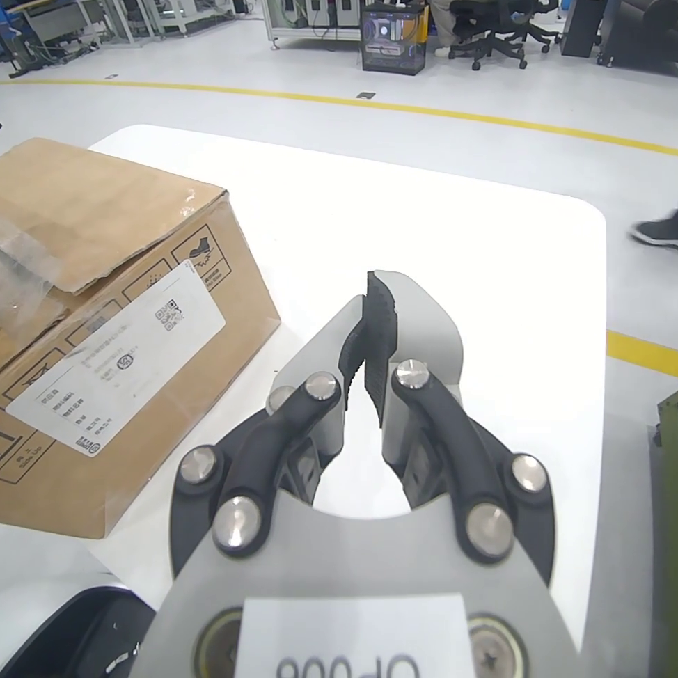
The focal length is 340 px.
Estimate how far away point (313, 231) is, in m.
0.46
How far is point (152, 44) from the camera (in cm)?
388.2
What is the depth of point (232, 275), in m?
0.28
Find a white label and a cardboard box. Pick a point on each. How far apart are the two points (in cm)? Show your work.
White label: pixel (81, 403), depth ≈ 20.1 cm
Cardboard box: pixel (115, 347), depth ≈ 20.9 cm
Gap in the image plane ≈ 3.8 cm
Depth gap = 20.9 − 20.1 = 0.8 cm
Total distance = √(gap in the image plane² + depth gap²) = √(3.8² + 0.8²) = 3.9 cm
